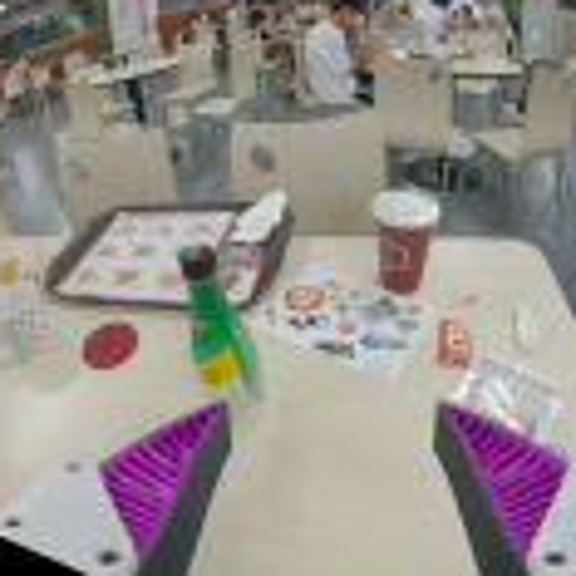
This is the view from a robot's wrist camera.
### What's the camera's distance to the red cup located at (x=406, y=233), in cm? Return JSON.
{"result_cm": 52.6}

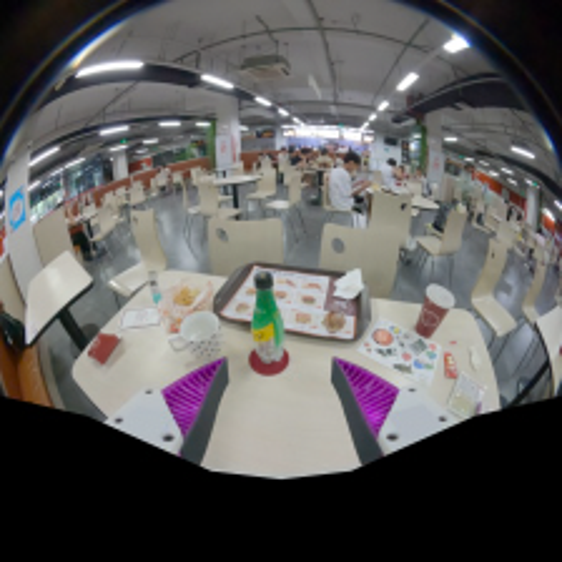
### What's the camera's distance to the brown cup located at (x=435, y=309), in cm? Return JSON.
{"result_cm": 43.3}

